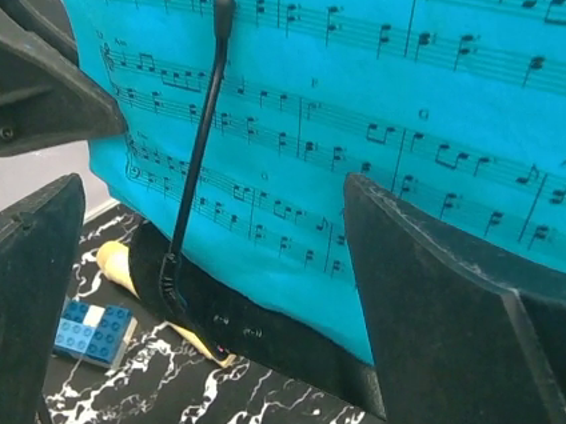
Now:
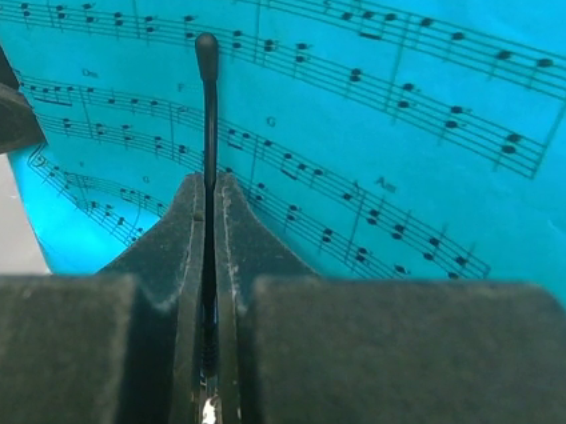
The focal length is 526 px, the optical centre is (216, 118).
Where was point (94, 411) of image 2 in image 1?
on the gripper
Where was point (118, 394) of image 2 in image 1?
on the gripper
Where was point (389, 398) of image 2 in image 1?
on the gripper
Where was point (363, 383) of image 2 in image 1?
on the gripper
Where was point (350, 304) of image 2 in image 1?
on the gripper
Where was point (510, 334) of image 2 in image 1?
on the gripper
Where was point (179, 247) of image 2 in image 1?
on the gripper
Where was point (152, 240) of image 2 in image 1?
on the gripper
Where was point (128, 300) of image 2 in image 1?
on the gripper
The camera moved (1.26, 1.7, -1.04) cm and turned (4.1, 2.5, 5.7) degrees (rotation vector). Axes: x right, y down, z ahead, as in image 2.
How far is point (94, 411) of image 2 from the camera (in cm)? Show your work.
Match in image 1: it moves with the camera, so can't triangulate
Estimated depth ~ 3.0 cm
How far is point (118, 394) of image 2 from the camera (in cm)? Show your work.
Match in image 1: it moves with the camera, so can't triangulate
Estimated depth ~ 3.2 cm
